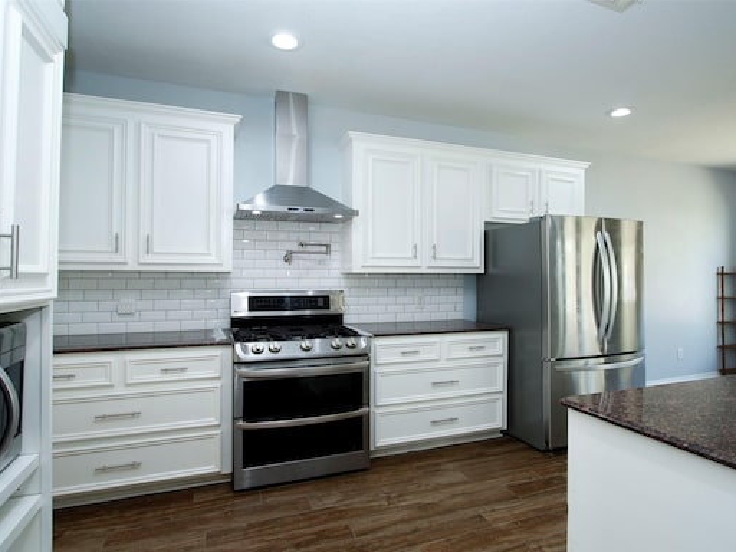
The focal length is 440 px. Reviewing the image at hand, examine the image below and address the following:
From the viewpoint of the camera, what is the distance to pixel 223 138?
2.90 metres

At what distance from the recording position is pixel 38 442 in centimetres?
138

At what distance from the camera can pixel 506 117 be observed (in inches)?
144

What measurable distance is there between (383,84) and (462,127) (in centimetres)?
117

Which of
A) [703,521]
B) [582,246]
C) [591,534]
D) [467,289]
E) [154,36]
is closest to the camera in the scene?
[703,521]

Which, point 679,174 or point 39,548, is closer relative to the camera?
point 39,548

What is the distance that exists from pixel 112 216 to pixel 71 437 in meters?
1.24

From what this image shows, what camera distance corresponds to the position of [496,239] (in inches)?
142

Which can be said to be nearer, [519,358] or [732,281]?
[519,358]

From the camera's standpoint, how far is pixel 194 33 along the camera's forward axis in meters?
2.45

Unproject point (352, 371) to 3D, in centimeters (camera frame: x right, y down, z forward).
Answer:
(-9, 61, 283)

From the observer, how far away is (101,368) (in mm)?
2420

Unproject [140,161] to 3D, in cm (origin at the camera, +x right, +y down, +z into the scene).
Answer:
(-137, -69, 272)

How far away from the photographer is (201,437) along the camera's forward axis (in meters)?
2.59

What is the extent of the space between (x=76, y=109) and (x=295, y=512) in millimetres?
2570

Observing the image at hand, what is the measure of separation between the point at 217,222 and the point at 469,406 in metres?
2.21

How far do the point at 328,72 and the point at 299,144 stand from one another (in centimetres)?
58

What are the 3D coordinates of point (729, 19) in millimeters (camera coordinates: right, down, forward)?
(1849, -1312, 2191)

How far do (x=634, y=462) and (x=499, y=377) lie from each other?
2.20 metres

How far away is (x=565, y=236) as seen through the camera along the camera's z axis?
3.16 metres

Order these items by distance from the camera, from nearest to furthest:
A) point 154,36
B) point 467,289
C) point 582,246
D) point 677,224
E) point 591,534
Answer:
point 591,534, point 154,36, point 582,246, point 467,289, point 677,224

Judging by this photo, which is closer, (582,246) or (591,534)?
(591,534)

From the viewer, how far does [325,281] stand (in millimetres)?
3481
